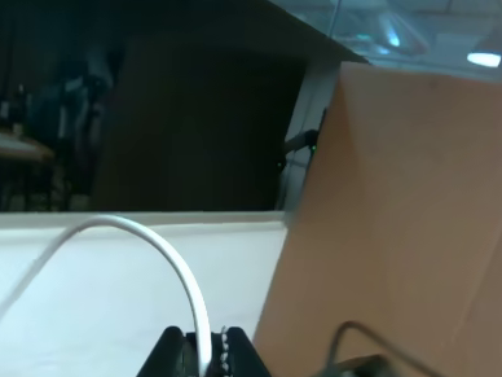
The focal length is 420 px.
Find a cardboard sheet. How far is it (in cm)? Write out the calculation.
Position in the image: (452, 241)
Edge pixels: (436, 365), (474, 81)
Span in pixels = sqrt((474 - 436)^2 + (365 - 81)^2) = 287 px
Physical span ≈ 54.2 cm
Distance from the camera = focal length * physical span / span in pixels = 420 * 54.2 / 287 = 79.3 cm
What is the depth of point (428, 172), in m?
0.827
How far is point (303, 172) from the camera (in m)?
1.069
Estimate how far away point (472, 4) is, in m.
1.698
